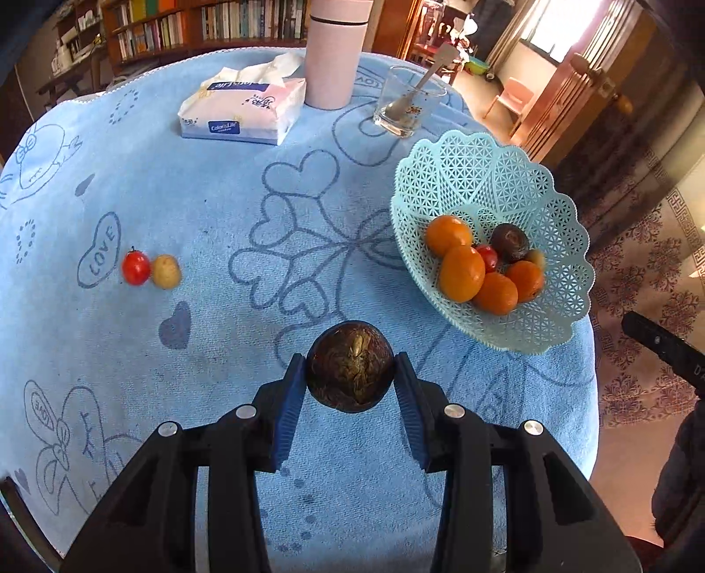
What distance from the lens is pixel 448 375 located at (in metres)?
0.194

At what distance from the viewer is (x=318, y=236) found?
21.5cm

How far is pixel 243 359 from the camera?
0.571 feet

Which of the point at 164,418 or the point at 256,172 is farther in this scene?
the point at 256,172

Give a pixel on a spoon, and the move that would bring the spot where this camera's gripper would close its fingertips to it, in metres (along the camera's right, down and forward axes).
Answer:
(404, 103), offset (0.059, -0.239, 0.110)

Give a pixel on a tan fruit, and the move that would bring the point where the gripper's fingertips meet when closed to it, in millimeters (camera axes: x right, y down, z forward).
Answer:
(166,271), offset (-134, -49, 35)

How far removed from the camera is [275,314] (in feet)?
0.620

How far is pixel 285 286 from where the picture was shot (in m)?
0.197

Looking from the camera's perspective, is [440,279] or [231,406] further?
[440,279]

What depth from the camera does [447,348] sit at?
202 millimetres

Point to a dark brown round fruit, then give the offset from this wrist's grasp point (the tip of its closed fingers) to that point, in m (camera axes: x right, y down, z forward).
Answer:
[350,366], offset (0.001, -0.005, -0.027)

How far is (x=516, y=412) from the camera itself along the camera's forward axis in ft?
0.607

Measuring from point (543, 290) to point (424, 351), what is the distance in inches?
5.55

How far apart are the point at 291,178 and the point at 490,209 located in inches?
8.03

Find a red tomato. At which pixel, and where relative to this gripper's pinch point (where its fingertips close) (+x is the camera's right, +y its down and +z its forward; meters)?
(135,268), offset (-0.166, -0.053, 0.032)

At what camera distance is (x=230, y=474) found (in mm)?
48

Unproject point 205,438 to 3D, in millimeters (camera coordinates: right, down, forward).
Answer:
(-43, 44, 64)

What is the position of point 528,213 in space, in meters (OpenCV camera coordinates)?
(0.192, -0.084, 0.239)

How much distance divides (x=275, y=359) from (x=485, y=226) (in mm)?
227

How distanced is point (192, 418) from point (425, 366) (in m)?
0.175

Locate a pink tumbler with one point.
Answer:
(335,53)

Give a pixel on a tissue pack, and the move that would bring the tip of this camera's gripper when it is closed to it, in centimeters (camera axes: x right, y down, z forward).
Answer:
(243, 110), offset (-10.3, -20.8, 7.4)

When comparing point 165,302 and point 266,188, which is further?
point 266,188
